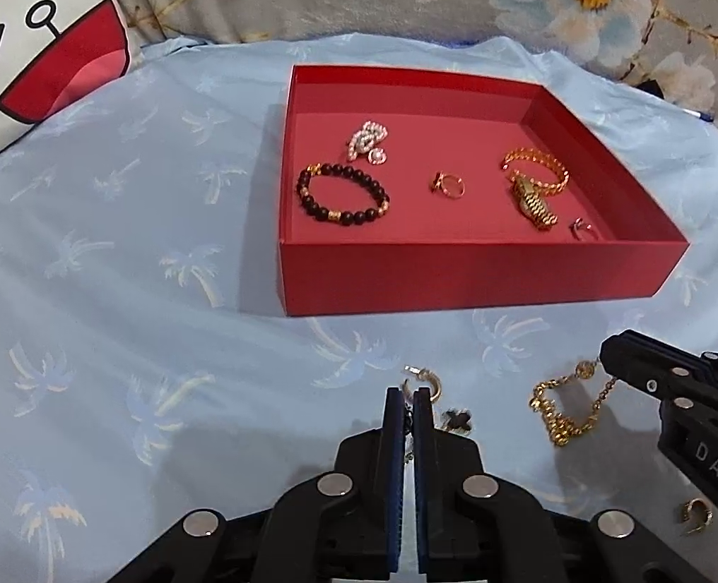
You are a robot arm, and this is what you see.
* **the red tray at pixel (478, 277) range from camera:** 0.210 m
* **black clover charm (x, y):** (456, 420)
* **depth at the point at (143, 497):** 0.147 m
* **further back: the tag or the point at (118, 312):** no tag in view
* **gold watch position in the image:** (531, 205)
